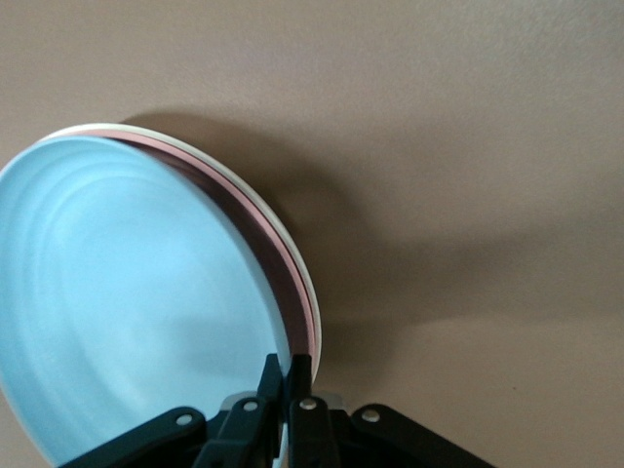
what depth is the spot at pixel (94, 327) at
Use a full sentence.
The picture puts the spot at pixel (94, 327) at a depth of 8.5 in.
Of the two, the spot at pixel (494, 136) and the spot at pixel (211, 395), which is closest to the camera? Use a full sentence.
In this photo, of the spot at pixel (494, 136) and the spot at pixel (211, 395), the one closer to the camera is the spot at pixel (494, 136).
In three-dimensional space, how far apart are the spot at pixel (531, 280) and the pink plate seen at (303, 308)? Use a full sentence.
As the crow flies, the spot at pixel (531, 280) to the pink plate seen at (303, 308) is 4.0 in.
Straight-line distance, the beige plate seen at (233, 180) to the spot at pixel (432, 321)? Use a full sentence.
The real-world distance between the beige plate seen at (233, 180) and the spot at pixel (432, 321) is approximately 4.6 in.
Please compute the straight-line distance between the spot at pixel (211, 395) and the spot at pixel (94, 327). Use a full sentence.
In the real scene, the spot at pixel (211, 395) and the spot at pixel (94, 327) are separated by 3.2 in, point to point.
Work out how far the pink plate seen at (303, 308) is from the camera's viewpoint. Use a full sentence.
The camera depth at the pink plate seen at (303, 308) is 6.8 in.
